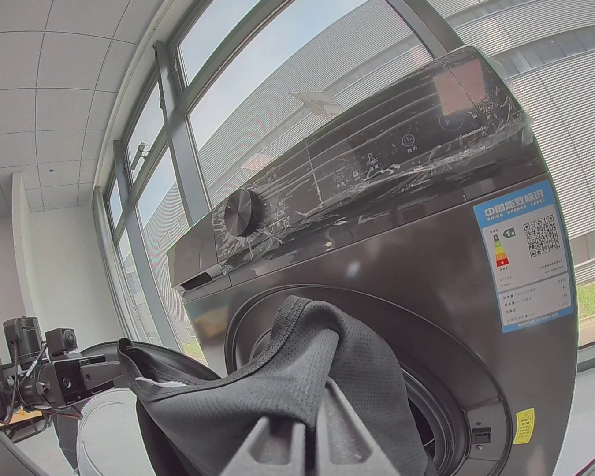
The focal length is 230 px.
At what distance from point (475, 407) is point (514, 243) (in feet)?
0.567

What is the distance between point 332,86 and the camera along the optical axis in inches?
36.30

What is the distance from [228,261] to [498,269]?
1.000 ft

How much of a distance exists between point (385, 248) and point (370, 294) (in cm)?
4.8

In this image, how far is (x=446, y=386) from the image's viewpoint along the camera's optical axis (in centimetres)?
17.7

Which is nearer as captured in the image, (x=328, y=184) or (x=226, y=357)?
(x=328, y=184)

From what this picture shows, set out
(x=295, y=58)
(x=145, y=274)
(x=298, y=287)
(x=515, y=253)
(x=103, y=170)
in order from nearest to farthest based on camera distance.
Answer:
(x=515, y=253)
(x=298, y=287)
(x=295, y=58)
(x=145, y=274)
(x=103, y=170)

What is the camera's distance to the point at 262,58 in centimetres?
110.2

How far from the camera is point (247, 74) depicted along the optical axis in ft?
3.843

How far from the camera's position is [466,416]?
0.163 m

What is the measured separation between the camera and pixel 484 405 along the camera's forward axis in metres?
0.151

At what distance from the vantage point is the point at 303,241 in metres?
0.239

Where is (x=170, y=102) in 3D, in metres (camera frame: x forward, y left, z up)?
(1.470, 0.953, 1.030)

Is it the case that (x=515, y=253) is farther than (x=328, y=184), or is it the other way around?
(x=328, y=184)

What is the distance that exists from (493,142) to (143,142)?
2.471 metres

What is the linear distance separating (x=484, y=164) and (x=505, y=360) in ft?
0.545

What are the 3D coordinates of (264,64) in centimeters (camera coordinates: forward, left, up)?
(110.1, 18.6, 96.9)

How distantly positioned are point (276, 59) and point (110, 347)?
138.8 centimetres

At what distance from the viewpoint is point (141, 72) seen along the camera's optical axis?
1693 mm

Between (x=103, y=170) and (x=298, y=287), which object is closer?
(x=298, y=287)

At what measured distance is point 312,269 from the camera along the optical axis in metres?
0.240

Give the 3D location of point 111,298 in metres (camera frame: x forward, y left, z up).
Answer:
(2.739, 2.738, -0.841)

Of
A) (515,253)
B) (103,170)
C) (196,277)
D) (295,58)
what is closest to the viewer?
(515,253)
